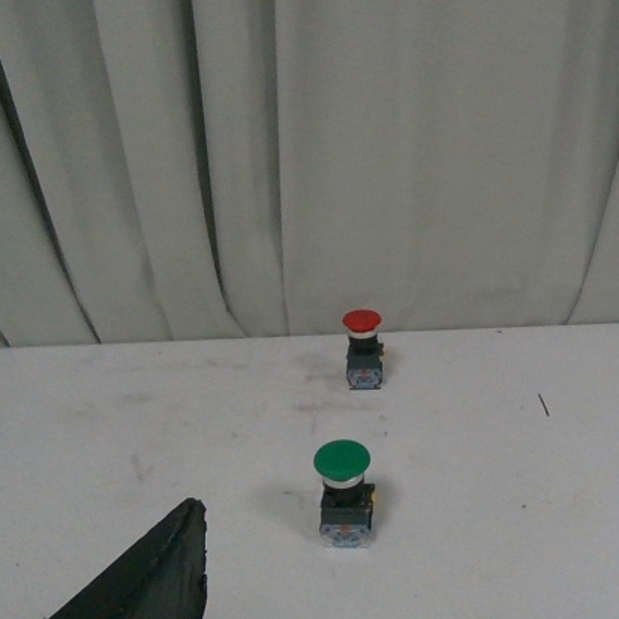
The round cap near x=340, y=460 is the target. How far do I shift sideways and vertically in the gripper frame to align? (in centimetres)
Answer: 3.3 cm left, 18.5 cm down
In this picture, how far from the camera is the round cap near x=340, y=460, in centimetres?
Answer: 40.1 cm
